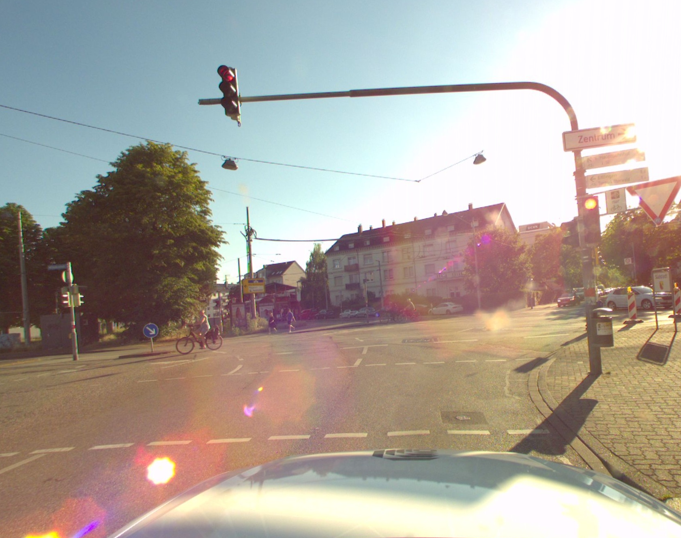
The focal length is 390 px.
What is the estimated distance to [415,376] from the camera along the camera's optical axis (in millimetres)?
7460

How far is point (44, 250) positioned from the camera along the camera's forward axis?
1762 inches

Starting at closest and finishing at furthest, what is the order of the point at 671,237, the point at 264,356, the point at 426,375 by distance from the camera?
the point at 426,375 → the point at 264,356 → the point at 671,237

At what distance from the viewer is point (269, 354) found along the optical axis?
13.6 meters

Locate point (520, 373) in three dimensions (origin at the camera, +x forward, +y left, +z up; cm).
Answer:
(704, -349, -199)

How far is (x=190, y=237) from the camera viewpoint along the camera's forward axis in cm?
3527

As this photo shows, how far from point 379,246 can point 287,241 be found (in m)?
44.1

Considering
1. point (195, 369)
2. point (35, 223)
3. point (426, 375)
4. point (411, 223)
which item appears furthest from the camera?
point (411, 223)

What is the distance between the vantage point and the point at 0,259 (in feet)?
130

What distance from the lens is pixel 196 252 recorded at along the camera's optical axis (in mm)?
34322

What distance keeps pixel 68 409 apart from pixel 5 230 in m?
41.6

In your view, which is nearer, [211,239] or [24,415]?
[24,415]

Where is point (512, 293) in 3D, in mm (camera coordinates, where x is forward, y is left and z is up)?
(40661, -18934, -2663)

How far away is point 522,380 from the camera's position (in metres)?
6.50

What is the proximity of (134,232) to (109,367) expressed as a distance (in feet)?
74.0

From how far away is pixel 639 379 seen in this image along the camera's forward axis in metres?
5.45

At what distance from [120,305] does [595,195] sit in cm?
3746

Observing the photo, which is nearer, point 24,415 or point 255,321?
point 24,415

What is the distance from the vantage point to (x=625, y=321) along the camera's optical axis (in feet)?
46.3

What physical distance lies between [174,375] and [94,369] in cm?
537

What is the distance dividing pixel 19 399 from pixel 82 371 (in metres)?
4.46

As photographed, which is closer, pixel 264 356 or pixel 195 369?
pixel 195 369

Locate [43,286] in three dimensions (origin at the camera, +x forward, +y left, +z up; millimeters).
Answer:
(44398, 29072, -1972)
